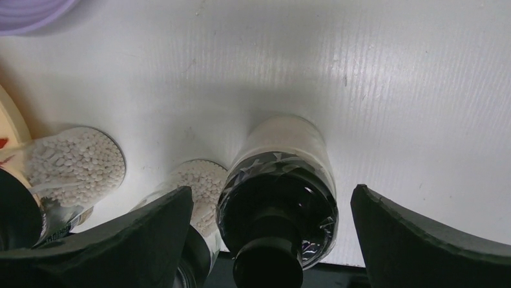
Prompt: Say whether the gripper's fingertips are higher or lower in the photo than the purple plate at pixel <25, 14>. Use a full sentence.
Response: The gripper's fingertips are lower in the photo.

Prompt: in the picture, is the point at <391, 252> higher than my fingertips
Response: Nope.

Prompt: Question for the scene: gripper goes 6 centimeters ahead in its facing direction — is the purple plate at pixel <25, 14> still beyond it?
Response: Yep.

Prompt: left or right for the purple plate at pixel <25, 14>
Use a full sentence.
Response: In the photo, the purple plate at pixel <25, 14> is found to the left of the gripper.

